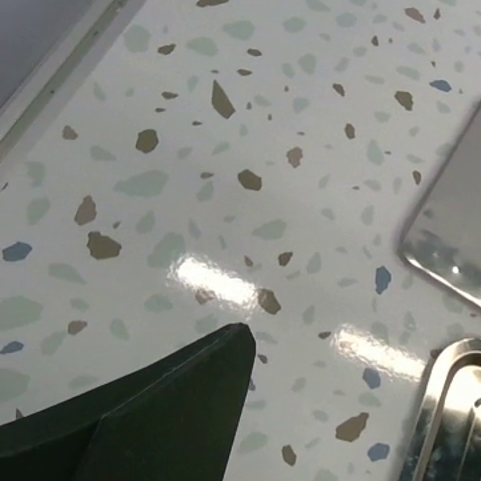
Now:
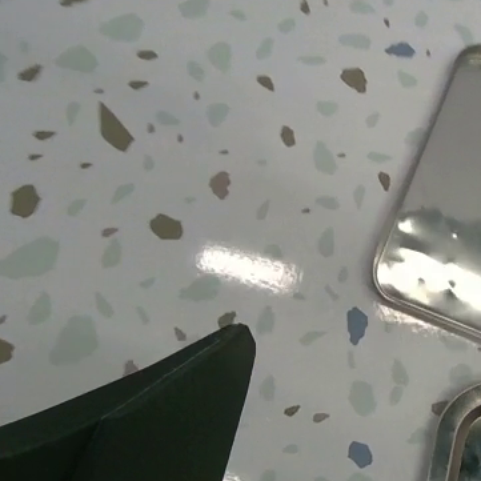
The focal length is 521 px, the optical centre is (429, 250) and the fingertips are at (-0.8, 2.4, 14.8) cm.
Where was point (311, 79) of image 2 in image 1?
[372, 93]
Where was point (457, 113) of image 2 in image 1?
[476, 139]
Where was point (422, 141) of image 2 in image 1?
[448, 154]
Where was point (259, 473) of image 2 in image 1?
[293, 378]
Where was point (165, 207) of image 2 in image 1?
[251, 165]
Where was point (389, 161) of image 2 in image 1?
[422, 164]
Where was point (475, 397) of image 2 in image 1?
[463, 349]
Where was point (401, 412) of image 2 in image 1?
[407, 351]
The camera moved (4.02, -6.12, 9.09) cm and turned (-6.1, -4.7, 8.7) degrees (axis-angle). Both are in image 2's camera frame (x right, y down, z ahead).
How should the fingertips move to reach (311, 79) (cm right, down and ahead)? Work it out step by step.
Same point in image 1: (372, 93)
Lens distortion: small
With the camera's turn undone = (372, 93) rotated by (6.1, 4.7, -8.7) degrees = (385, 40)
Disparity in x = 385 − 311 = 74 px
Pixels from centre = 385 − 429 = -44 px
Depth = (focal length × move right − pixels from centre × move ahead) / disparity = (521 × 4.02 − (-44) × 9.09) / 74 = (2094.42 − (-399.96)) / 74 = 2494.38 / 74 = 33.7 cm
Right of the camera = (x − centre x) × depth / focal length = (311 − 429) × 33.7 / 521 = -7.6 cm
Down from the camera = (y − centre y) × depth / focal length = (79 − 250) × 33.7 / 521 = -11.1 cm
Offset = (right, down, depth) − fingertips = (-7.6, -11.1, 33.7) − (-0.8, 2.4, 14.8) = (-6.8, -13.5, 18.9) cm
Between the fingers? no
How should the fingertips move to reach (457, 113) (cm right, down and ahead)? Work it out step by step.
Same point in image 1: (476, 139)
Lens distortion: small
With the camera's turn undone = (476, 139) rotated by (6.1, 4.7, -8.7) degrees = (499, 69)
Disparity in y = 69 − 113 = -44 px
Pixels from centre = 69 − 250 = -181 px
Depth = (focal length × move down − pixels from centre × move ahead) / disparity = (521 × (-6.12) − (-181) × 9.09) / (-44) = (-3188.52 − (-1645.29)) / (-44) = -1543.23 / (-44) = 35.1 cm
Right of the camera = (x − centre x) × depth / focal length = (457 − 429) × 35.1 / 521 = 1.9 cm
Down from the camera = (y − centre y) × depth / focal length = (113 − 250) × 35.1 / 521 = -9.2 cm
Offset = (right, down, depth) − fingertips = (1.9, -9.2, 35.1) − (-0.8, 2.4, 14.8) = (2.7, -11.6, 20.3) cm
Between the fingers? no
